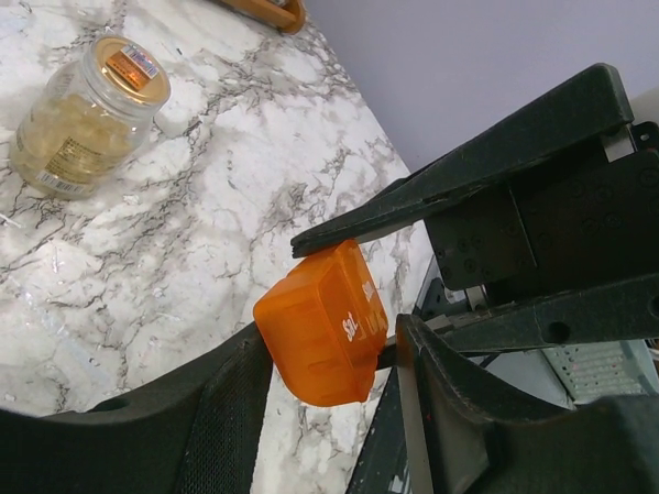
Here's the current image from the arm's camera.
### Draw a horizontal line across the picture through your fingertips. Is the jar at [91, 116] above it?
yes

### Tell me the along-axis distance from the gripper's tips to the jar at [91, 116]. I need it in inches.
4.5 in

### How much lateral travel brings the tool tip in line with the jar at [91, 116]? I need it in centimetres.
12.3 cm to the left

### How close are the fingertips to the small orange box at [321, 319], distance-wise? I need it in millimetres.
33 mm

